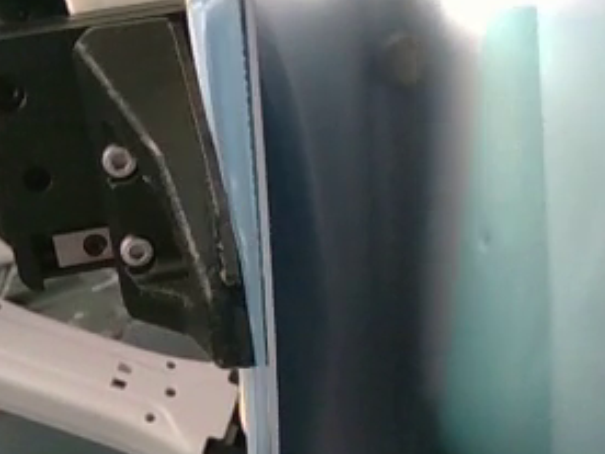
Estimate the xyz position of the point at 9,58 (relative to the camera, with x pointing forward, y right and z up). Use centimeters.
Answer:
(17.6, -6.1, 3.5)

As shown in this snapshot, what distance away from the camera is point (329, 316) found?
111 mm

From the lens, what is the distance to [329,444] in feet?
0.37

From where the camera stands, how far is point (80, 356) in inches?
19.13

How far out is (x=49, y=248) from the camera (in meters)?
0.20

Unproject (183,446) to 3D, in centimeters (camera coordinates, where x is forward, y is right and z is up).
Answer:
(47.0, -6.5, -11.9)

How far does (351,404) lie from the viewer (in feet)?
0.38

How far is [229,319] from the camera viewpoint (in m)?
0.12

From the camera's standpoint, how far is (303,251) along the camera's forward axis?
0.354 feet

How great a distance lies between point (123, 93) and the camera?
0.505 ft

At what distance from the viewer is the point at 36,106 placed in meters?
0.18

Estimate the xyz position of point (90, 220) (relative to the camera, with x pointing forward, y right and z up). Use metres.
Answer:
(0.198, -0.049, 0.002)
